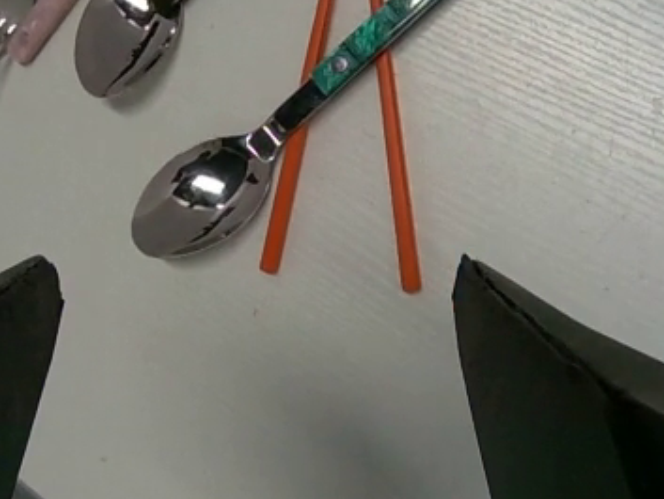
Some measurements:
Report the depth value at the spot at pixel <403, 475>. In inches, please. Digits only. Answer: 11.7
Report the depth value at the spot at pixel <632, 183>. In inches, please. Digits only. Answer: 10.5
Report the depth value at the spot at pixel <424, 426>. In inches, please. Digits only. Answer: 11.5
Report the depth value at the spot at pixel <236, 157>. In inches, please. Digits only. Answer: 11.4
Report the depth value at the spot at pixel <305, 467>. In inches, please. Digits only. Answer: 12.1
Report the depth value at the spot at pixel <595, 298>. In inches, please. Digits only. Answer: 10.7
